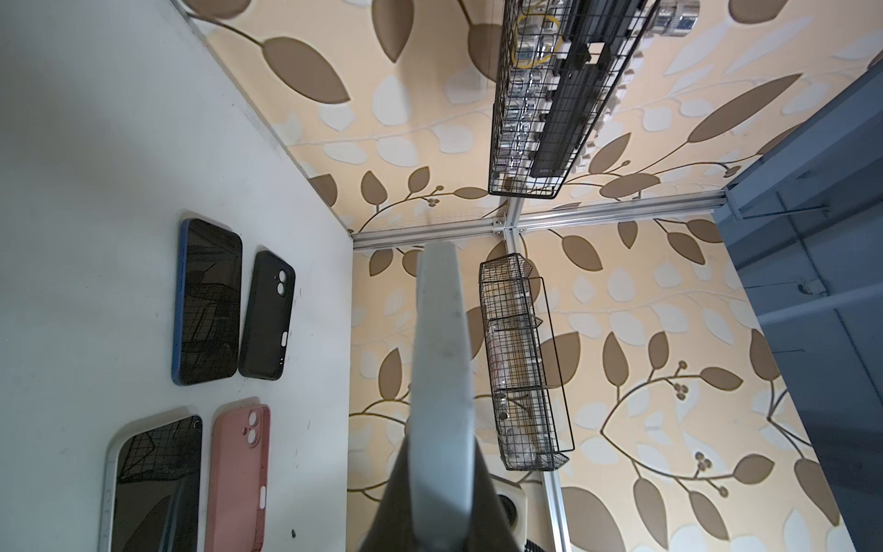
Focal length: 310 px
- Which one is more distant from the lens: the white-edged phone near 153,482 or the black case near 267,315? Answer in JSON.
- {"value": "black case"}
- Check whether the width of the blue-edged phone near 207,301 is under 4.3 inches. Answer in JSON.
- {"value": true}
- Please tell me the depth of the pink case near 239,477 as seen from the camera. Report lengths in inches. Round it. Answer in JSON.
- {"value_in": 13}
